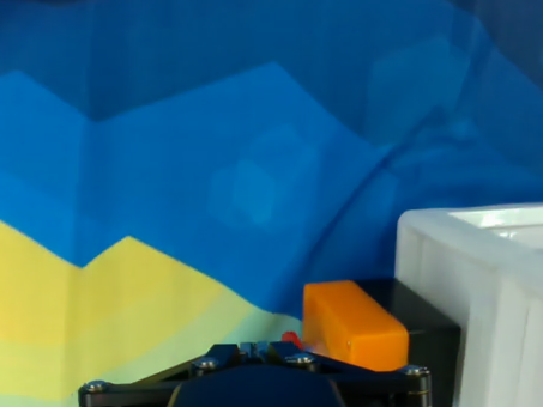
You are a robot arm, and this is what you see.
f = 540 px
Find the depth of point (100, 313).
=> 32.3 centimeters
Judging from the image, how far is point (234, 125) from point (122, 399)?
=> 21.6 centimeters
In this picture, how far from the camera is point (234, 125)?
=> 32.0 centimeters
